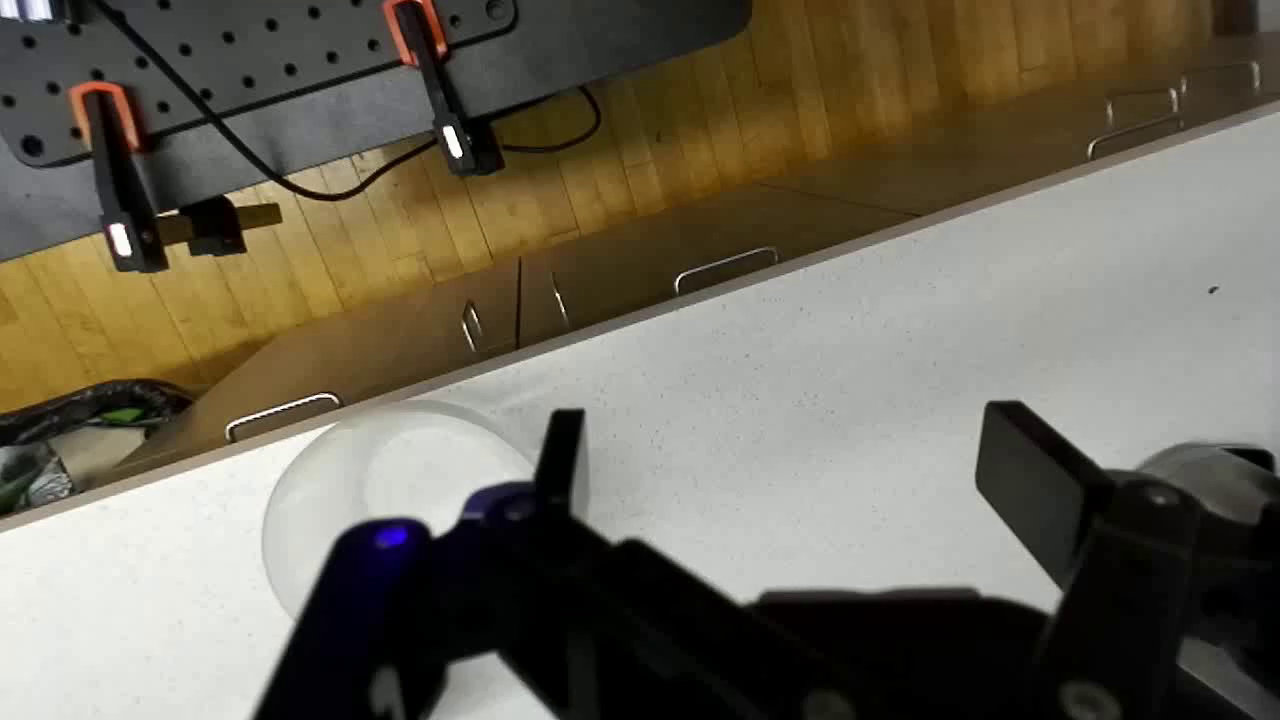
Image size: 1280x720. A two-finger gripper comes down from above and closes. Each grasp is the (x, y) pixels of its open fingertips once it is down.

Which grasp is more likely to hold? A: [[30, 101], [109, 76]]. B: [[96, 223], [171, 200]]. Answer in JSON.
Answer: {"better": "B", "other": "slips"}

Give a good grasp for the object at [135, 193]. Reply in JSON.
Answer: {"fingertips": [[92, 187], [157, 178]]}

